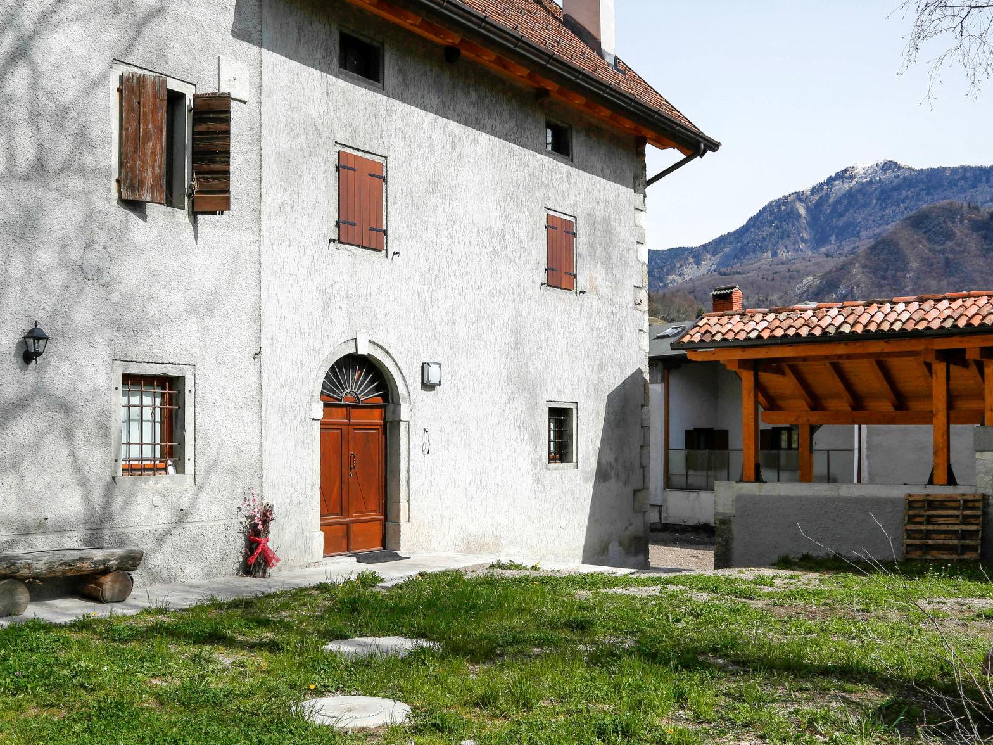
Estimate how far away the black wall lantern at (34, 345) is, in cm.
957.8
